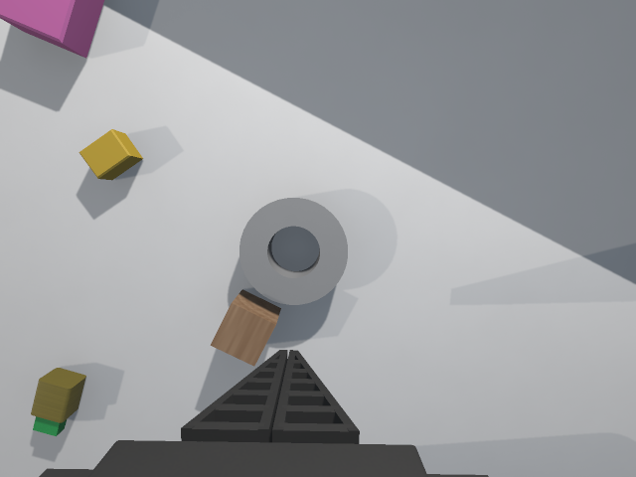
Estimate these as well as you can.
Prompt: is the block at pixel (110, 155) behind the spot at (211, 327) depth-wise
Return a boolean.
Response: False

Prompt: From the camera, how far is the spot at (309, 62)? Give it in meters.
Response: 0.202 m

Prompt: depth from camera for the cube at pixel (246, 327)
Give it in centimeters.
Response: 19.2 cm

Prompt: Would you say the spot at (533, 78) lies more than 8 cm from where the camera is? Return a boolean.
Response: True

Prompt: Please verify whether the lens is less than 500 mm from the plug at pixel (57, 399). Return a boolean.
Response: True

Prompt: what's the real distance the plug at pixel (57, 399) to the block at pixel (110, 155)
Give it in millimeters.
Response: 161 mm

